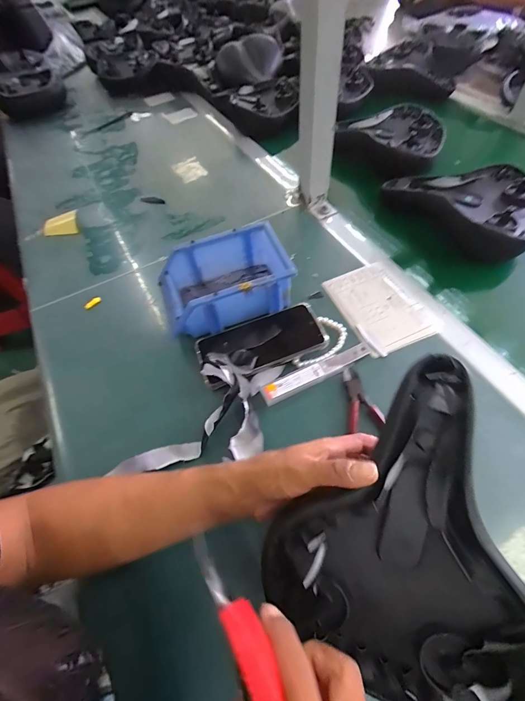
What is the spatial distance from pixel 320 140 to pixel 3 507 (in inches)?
24.38

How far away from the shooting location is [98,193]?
2.511ft

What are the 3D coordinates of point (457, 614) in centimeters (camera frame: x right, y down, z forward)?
(13.4, 18.2, 22.9)

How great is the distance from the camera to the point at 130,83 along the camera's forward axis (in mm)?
1115

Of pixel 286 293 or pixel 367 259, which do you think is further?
pixel 367 259

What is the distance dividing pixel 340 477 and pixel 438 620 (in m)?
0.119

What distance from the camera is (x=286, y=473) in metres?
0.256

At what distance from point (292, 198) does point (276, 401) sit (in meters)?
0.432

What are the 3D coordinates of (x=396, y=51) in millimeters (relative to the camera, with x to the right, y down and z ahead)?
(385, -855, 951)

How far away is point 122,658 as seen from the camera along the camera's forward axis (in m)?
0.344

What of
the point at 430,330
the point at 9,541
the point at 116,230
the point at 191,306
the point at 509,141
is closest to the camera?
the point at 9,541

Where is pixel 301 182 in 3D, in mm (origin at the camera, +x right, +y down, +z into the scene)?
(73, -311, 616)

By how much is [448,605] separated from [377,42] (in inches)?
108.14

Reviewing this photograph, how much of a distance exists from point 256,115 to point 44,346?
743 mm

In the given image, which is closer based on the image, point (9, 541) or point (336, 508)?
point (336, 508)

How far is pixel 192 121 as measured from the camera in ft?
3.294

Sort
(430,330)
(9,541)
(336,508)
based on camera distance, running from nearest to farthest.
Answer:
(336,508) < (9,541) < (430,330)

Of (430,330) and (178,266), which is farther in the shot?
(178,266)

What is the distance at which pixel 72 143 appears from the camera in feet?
2.938

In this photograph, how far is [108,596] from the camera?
1.182 ft

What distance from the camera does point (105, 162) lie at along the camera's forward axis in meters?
0.826

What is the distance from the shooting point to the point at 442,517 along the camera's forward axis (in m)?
0.225

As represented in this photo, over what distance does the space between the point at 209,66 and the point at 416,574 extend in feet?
4.866
